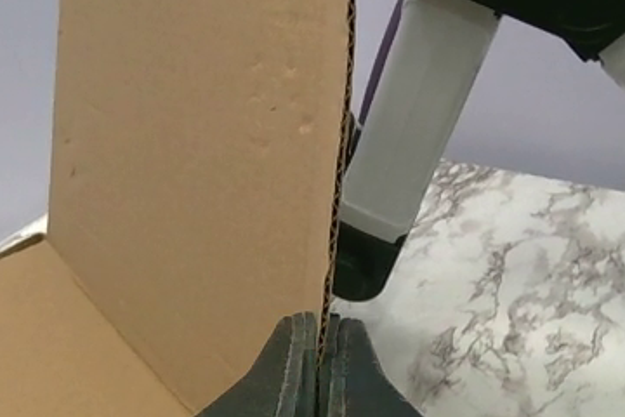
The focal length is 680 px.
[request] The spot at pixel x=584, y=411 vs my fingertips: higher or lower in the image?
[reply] Lower
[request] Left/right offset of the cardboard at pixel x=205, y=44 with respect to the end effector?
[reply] Left by 3.9 cm
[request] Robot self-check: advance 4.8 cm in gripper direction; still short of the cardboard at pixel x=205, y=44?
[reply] Yes
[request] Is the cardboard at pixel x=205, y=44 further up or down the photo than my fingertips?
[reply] Up
